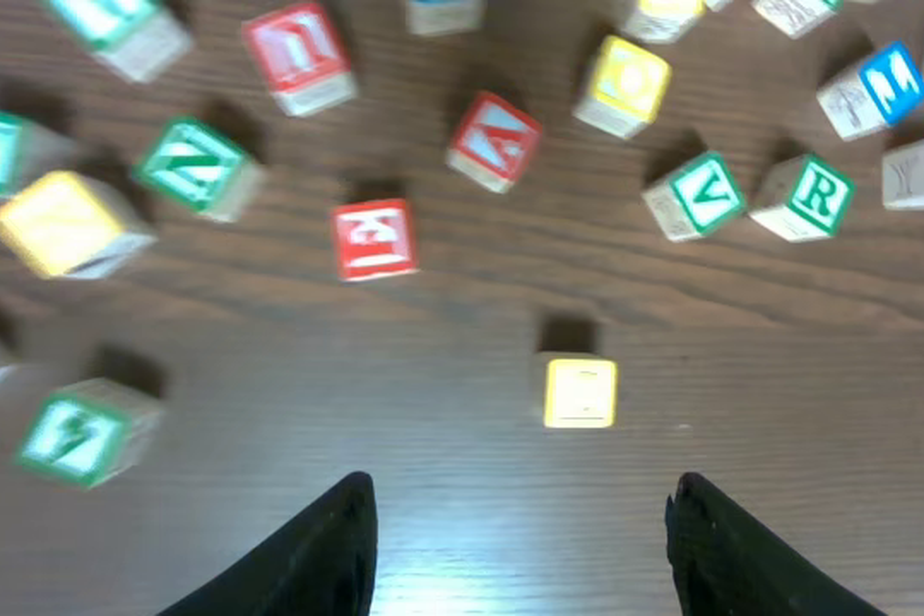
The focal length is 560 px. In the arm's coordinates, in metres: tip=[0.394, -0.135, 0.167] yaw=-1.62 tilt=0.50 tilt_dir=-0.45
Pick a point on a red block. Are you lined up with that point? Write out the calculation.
Red block: at (372, 225)
Going straight down, the gripper lands at: (441, 378)
Gap right in the picture ≈ -0.031 m
Gap up in the picture ≈ 0.068 m
Picture right, in the arm's axes = (cos(yaw), sin(yaw)) = (cos(-1.62), sin(-1.62)) = (-0.049, -0.999)
Picture up, in the arm's axes = (-sin(yaw), cos(yaw)) = (0.999, -0.049)
Move = gap right × picture right + gap up × picture up = -0.031 × (-0.049, -0.999) + 0.068 × (0.999, -0.049) = (0.069, 0.028) m
Goal = tip + move = (0.394, -0.135) + (0.069, 0.028) = (0.463, -0.107) m
Distance to move = √(0.069² + 0.028²) = 0.074 m
Lined up (within 0.02 m)? 0.074 ≥ 0.02, so no
